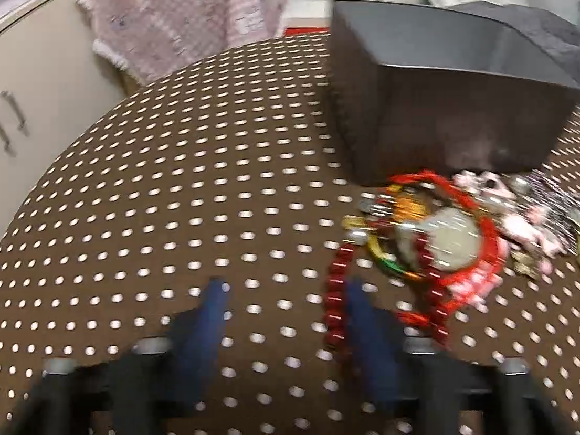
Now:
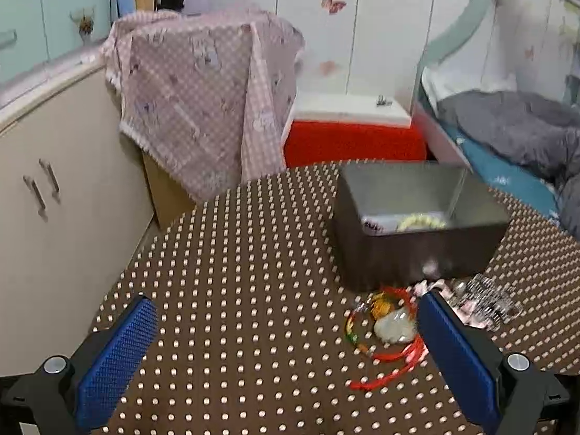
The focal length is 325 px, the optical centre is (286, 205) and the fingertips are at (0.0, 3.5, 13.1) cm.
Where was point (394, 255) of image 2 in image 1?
[427, 120]
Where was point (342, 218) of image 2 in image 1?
[342, 75]
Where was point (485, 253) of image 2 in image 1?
[549, 136]
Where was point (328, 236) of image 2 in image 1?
[320, 109]
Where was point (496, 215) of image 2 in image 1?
[563, 79]
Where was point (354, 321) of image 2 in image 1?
[367, 225]
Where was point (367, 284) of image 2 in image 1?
[379, 175]
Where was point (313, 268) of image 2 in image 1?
[297, 150]
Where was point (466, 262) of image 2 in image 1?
[523, 149]
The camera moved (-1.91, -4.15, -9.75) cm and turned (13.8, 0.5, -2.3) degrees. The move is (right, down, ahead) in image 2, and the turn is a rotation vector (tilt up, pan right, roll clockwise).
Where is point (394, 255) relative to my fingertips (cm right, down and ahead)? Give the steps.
Same point in image 1: (427, 120)
Lens distortion: too large to triangulate
Depth ≈ 23.2 cm
Right of the camera ≈ 8.1 cm
Down from the camera ≈ 3.7 cm
From the fingertips = (right, down, depth) - fingertips = (8.1, 3.7, 23.2) - (0.0, 3.5, 13.1) = (8.1, 0.2, 10.1) cm
Between the fingers? no
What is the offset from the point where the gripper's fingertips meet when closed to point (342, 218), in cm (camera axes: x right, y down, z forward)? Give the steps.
Same point in image 1: (342, 75)
Lens distortion: too large to triangulate
Depth ≈ 28.1 cm
Right of the camera = (x - centre x) × depth / focal length = (342 - 286) × 28.1 / 325 = 4.8 cm
Down from the camera = (y - centre y) × depth / focal length = (218 - 205) × 28.1 / 325 = 1.1 cm
From the fingertips = (right, down, depth) - fingertips = (4.8, 1.1, 28.1) - (0.0, 3.5, 13.1) = (4.8, -2.4, 15.0) cm
Between the fingers? no
